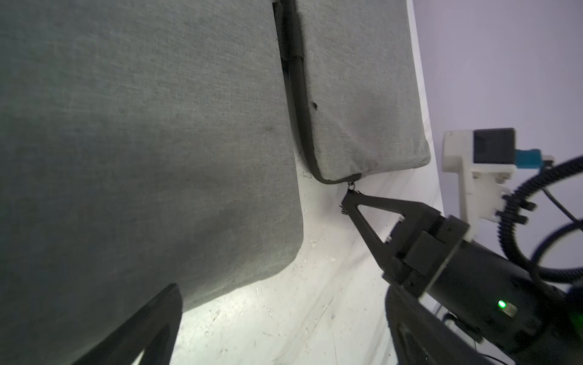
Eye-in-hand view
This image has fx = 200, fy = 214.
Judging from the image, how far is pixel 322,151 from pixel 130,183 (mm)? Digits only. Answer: 152
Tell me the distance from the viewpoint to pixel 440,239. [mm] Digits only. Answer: 152
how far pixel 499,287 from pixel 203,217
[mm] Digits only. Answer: 205
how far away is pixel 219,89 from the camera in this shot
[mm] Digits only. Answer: 132
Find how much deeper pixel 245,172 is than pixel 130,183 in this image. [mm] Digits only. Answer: 41
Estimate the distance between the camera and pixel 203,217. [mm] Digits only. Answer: 122
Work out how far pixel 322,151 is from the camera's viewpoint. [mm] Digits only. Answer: 200
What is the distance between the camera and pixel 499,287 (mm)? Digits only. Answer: 142
